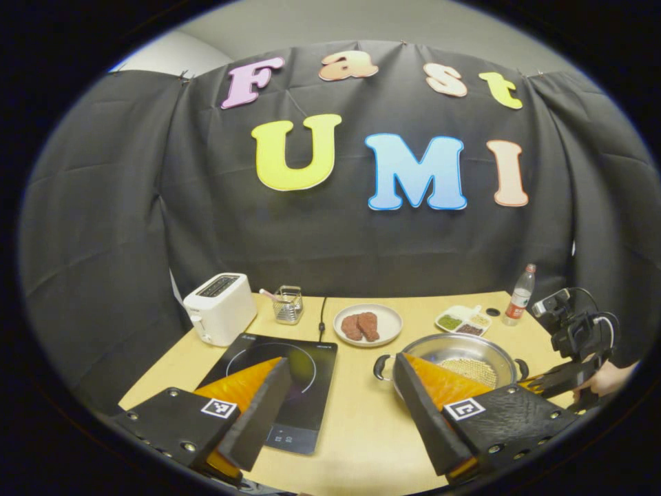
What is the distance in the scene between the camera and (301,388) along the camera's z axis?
0.388 metres

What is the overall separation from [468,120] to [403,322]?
961mm

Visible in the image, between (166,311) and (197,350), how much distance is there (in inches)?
17.30

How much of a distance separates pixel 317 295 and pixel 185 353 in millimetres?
606

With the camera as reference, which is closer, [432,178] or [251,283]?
[432,178]

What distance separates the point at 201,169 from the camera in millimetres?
827

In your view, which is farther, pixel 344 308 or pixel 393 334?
pixel 344 308

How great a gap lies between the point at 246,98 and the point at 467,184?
41.27 inches

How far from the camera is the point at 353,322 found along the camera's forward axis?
2.259 feet

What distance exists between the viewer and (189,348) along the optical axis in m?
0.540

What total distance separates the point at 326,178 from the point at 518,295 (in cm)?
84.8

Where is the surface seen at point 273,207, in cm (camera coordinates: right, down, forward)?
(-23.1, -18.5, 84.5)

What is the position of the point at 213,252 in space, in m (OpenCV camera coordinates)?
(-0.552, 0.021, 0.936)

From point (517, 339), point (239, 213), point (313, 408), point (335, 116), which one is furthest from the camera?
point (239, 213)

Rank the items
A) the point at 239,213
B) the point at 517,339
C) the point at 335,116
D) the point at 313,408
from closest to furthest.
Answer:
the point at 313,408 < the point at 517,339 < the point at 335,116 < the point at 239,213

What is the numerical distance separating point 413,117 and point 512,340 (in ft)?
3.240

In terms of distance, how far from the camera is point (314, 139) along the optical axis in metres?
0.752

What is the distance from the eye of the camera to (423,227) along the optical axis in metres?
0.800

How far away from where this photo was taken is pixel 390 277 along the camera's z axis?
2.863ft

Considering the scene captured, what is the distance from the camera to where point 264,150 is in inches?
30.76

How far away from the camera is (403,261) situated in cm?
84.7

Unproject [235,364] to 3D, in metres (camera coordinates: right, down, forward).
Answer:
(-0.247, 0.332, 0.451)

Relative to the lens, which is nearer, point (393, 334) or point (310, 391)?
point (310, 391)
